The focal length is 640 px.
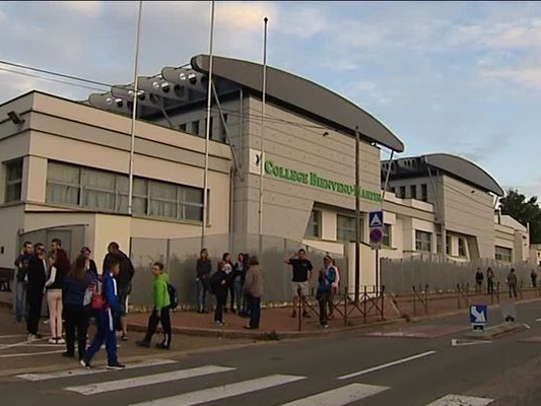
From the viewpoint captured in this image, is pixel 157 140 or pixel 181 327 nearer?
pixel 181 327

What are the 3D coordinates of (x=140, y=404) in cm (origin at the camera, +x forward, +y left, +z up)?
(759, 154, -239)

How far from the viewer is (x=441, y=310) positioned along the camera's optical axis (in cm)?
2519

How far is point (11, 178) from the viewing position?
23.0 metres

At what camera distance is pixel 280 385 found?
9.03 metres

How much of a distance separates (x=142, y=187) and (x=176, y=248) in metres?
6.67

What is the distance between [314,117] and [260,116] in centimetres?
532

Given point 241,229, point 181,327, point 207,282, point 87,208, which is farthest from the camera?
point 241,229

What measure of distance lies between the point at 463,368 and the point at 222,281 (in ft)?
26.9

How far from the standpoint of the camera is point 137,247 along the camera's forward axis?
18.5 metres

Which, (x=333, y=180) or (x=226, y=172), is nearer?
(x=226, y=172)

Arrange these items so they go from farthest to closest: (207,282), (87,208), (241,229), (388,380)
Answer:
1. (241,229)
2. (87,208)
3. (207,282)
4. (388,380)

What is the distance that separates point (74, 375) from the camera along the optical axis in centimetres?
966

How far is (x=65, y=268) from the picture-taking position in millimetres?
12217

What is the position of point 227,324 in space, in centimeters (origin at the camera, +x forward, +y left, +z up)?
(1697, 113, -321)

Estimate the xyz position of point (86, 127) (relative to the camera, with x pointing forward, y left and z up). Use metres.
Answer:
(23.44, 6.73, 2.77)

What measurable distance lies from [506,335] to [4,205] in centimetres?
1661

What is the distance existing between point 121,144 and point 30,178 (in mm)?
4115

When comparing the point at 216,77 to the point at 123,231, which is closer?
the point at 123,231

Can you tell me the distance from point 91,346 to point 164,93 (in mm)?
23188

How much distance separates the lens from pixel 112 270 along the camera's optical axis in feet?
34.7

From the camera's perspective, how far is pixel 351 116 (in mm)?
37887

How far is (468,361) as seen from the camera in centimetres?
1139
